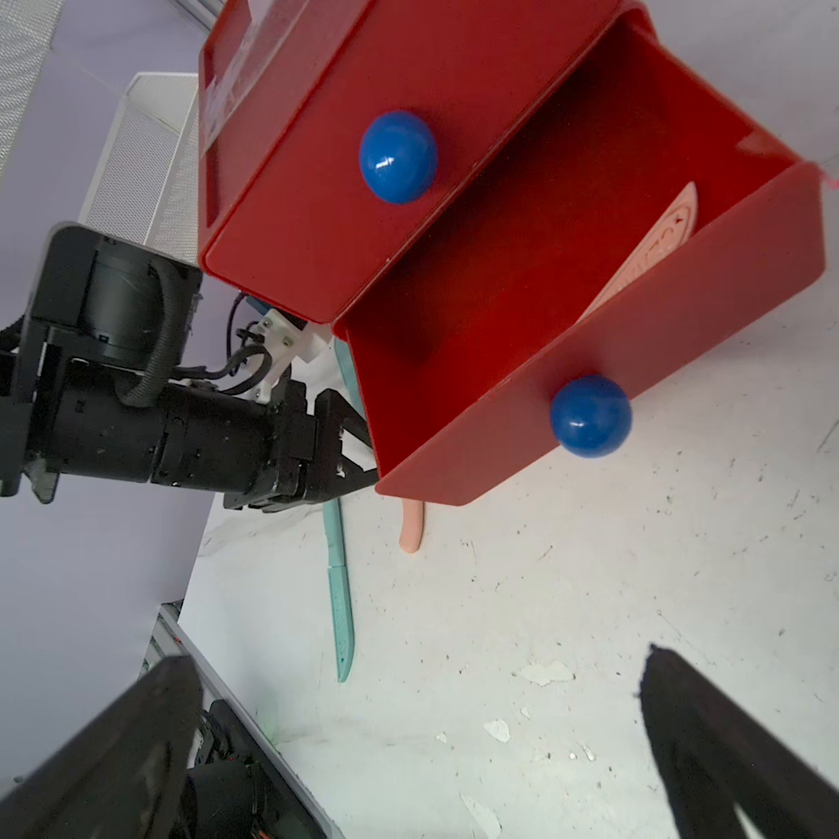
true width of the blue knob at <399, 149>: 3.0 centimetres
